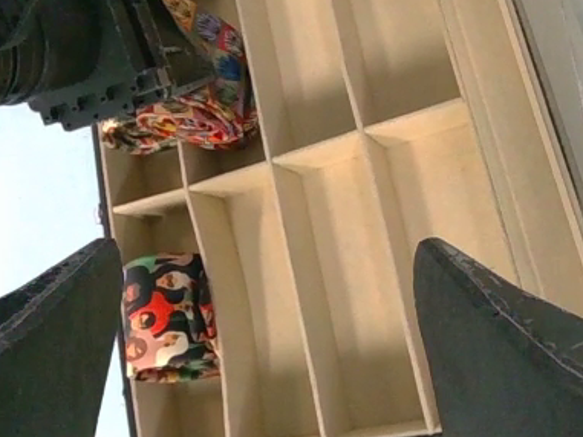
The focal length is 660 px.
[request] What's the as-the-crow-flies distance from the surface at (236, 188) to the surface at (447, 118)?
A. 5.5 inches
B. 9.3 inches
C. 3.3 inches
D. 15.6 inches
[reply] A
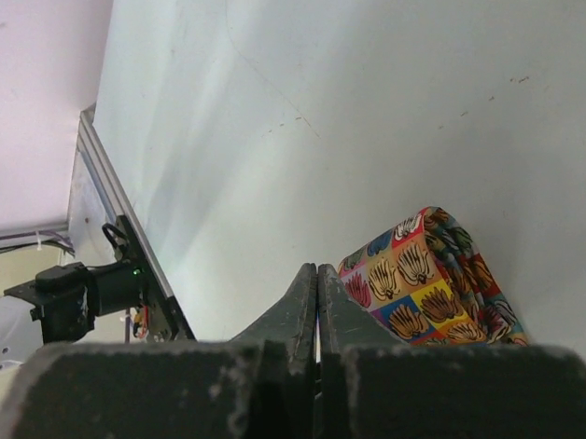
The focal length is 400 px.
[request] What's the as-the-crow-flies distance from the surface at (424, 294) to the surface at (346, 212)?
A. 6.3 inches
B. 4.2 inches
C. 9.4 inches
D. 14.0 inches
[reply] B
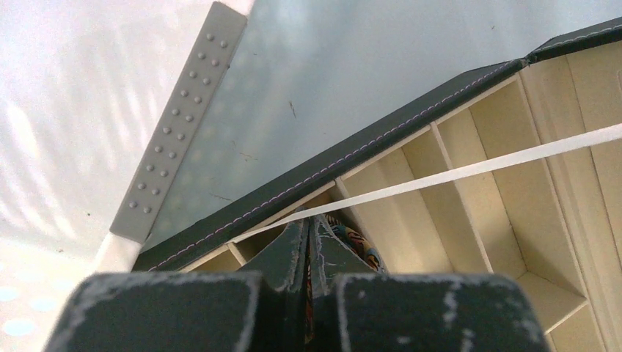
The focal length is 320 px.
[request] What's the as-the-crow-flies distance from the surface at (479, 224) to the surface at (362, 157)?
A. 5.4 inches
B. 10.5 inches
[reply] A
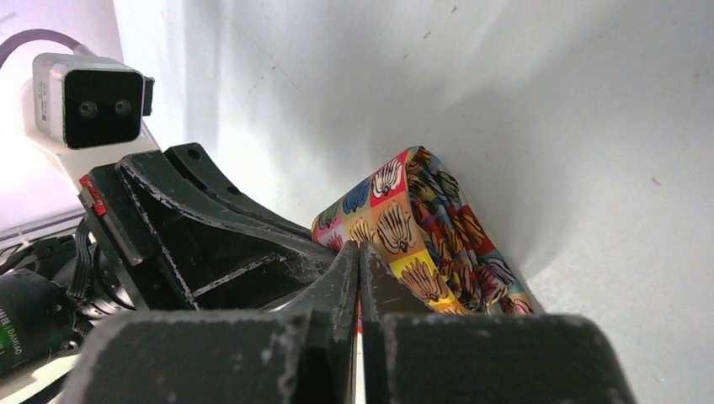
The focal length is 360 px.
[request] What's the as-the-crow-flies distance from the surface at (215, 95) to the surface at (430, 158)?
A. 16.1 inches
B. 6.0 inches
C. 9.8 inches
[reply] C
